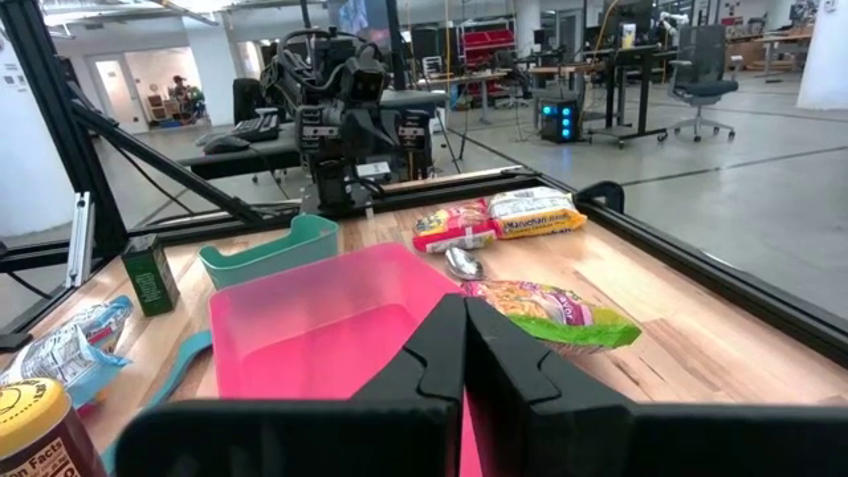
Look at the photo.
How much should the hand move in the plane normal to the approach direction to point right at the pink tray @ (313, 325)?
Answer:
For the TCP to aim directly at the pink tray, the required in-plane correction is 12.4 cm left and 17.7 cm down.
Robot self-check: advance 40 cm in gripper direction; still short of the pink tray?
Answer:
no
